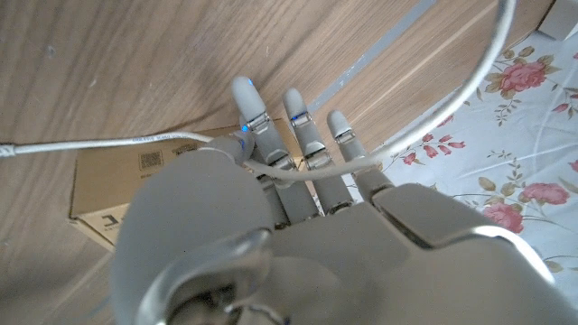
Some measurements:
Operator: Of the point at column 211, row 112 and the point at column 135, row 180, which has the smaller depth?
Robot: the point at column 135, row 180
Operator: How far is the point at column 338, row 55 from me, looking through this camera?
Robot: 0.221 meters
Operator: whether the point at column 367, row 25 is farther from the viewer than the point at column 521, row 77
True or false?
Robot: false
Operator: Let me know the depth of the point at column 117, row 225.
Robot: 0.175 meters
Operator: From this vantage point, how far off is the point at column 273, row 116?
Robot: 0.248 meters
